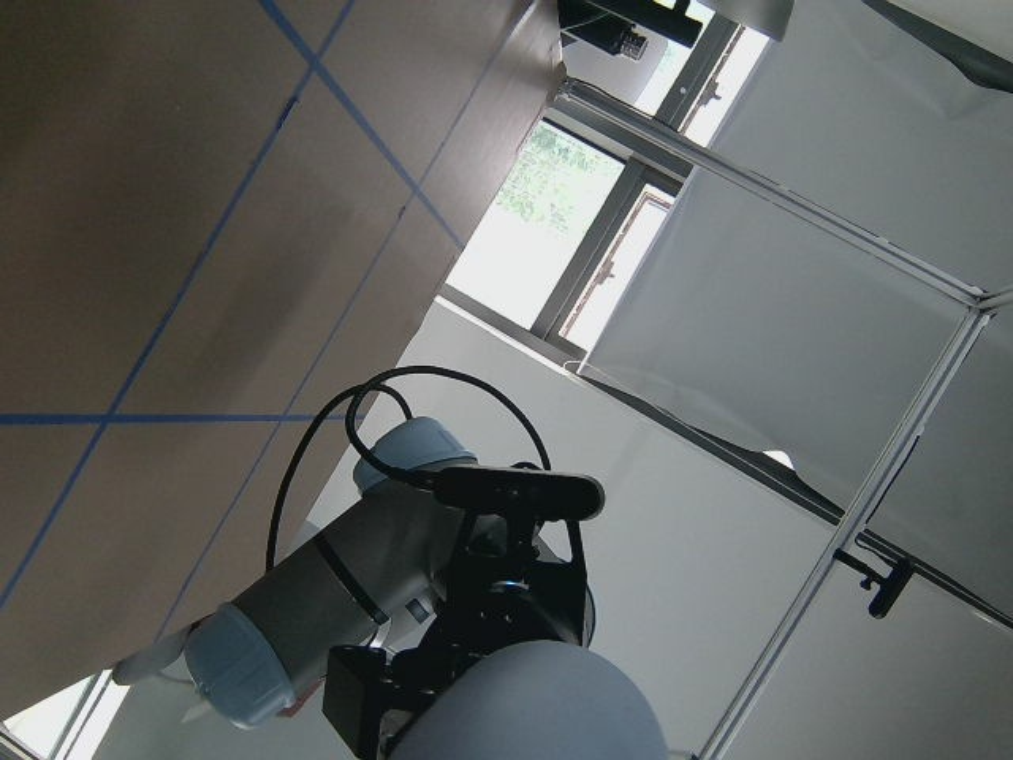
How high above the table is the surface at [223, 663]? Around 270 millimetres
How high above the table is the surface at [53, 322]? Around 0 millimetres
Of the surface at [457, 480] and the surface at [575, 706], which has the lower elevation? The surface at [457, 480]
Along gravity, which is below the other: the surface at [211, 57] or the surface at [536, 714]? The surface at [211, 57]
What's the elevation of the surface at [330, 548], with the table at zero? Around 285 millimetres
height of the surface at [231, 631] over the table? Around 261 millimetres
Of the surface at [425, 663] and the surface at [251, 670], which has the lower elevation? The surface at [251, 670]
